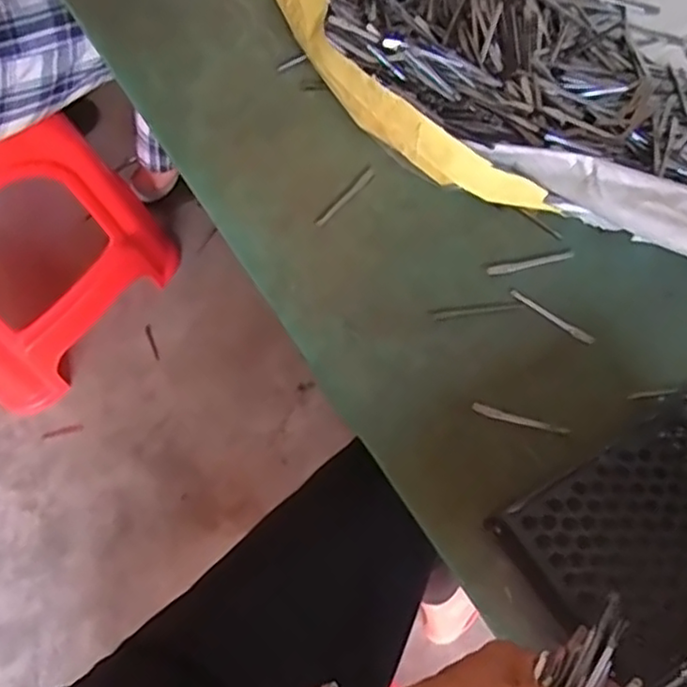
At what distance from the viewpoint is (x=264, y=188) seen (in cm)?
55.6

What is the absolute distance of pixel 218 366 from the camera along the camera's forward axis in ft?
3.736

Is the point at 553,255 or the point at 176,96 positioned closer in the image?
the point at 553,255

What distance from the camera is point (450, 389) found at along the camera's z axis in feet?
1.549

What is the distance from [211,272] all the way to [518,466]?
2.794ft

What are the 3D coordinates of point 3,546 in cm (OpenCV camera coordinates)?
(-52.9, 31.6, 105.2)

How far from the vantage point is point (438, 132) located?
51.4 cm

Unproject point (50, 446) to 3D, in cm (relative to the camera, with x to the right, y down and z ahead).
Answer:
(-47.9, 16.8, 110.6)

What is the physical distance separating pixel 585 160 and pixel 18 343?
2.777ft

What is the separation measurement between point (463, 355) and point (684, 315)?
6.53 inches

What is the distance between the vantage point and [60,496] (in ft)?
3.509

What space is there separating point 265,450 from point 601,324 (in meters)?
0.687

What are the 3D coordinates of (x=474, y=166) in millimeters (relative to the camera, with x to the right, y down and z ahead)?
(100, -134, 515)

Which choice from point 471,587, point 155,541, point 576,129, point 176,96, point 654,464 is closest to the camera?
point 654,464

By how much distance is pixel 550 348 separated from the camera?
0.488 meters

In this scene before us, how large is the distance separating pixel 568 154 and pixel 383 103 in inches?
5.74

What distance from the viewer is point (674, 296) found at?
0.500 metres

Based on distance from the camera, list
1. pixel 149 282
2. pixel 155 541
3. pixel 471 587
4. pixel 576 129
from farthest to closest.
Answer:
pixel 149 282 → pixel 155 541 → pixel 576 129 → pixel 471 587

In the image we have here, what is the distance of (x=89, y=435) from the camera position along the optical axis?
1119 mm

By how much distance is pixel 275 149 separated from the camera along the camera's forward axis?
56.9 centimetres

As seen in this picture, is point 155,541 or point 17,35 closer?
point 17,35

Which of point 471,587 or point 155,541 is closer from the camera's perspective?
point 471,587

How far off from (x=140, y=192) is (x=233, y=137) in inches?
26.07
